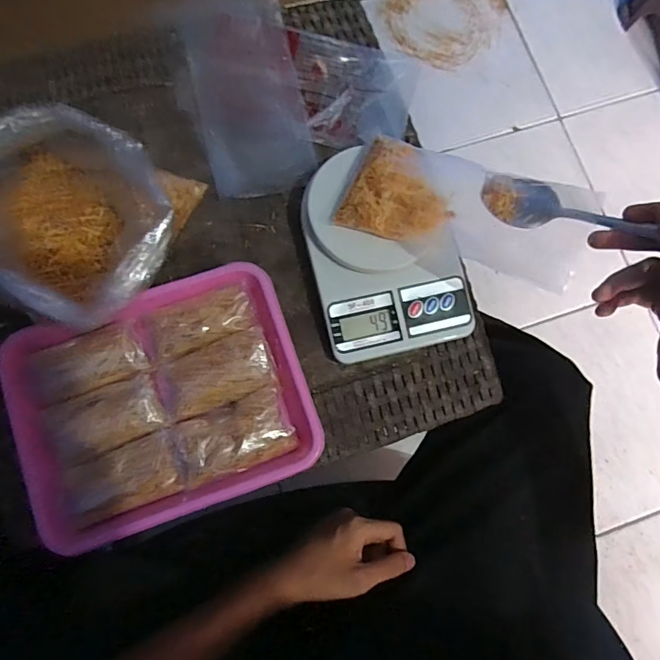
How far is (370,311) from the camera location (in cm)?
39.4

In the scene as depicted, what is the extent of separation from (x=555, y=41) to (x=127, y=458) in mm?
1200

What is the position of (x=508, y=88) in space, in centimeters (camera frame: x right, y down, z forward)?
(37.9, -51.1, 101.3)

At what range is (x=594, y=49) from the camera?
1.042 meters

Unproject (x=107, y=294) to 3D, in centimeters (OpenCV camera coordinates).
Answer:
(-16.9, -2.6, 34.0)

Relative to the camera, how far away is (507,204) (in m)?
0.364

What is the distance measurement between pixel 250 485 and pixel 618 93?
1.147 metres

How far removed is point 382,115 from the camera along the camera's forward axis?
17.71 inches

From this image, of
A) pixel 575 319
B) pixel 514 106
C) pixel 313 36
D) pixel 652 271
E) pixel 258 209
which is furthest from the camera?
pixel 514 106

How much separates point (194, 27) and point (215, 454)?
40.6cm

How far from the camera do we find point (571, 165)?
0.949m

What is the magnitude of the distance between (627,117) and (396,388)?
3.256 feet

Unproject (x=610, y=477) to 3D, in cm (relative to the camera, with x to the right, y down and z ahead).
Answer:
(52.3, 27.9, 84.7)

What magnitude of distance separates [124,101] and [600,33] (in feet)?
3.559

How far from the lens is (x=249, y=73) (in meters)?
0.446

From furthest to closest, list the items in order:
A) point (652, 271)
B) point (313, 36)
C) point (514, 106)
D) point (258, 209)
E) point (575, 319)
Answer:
point (514, 106) > point (575, 319) > point (313, 36) > point (258, 209) > point (652, 271)

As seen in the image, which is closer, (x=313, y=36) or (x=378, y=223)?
(x=378, y=223)

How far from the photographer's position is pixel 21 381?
0.339 meters

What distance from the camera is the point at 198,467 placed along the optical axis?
1.109 ft

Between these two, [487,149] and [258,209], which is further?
[487,149]

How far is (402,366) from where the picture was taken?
15.86 inches

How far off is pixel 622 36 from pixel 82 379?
1267 mm

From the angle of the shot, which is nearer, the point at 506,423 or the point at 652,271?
the point at 652,271
